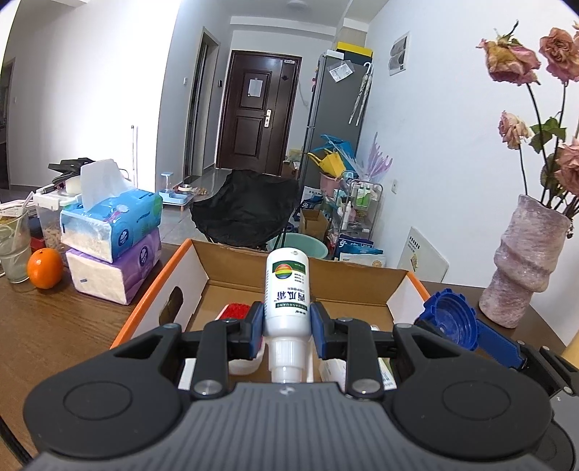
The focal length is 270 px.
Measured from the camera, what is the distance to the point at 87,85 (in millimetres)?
1868

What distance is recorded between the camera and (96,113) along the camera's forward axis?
2.019m

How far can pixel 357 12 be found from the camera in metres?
2.306

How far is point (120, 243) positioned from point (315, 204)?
2426 millimetres

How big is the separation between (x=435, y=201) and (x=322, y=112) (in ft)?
6.059

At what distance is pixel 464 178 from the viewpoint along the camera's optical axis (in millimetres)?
937

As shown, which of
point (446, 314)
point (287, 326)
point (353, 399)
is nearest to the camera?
point (353, 399)

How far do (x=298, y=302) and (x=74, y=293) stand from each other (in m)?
0.349

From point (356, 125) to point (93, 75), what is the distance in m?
2.869

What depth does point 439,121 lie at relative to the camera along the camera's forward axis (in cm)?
113.9

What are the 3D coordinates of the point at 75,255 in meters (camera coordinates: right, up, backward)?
(-0.277, -0.018, -0.271)

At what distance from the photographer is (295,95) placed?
12.933 feet

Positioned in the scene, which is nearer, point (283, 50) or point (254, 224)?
point (254, 224)

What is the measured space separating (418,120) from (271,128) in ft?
10.538

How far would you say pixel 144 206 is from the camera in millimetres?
335

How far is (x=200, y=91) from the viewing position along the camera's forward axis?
3214 mm

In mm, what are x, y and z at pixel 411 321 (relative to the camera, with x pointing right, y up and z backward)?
(167, -107, -328)

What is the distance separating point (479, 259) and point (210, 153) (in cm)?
409.8

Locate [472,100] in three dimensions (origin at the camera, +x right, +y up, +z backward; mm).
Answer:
(792, 605, -849)

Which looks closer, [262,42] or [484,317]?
[484,317]

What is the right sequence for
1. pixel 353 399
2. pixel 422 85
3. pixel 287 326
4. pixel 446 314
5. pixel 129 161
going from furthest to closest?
pixel 129 161 → pixel 422 85 → pixel 446 314 → pixel 287 326 → pixel 353 399

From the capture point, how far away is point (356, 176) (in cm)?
212.8

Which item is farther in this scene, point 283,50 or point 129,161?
point 283,50
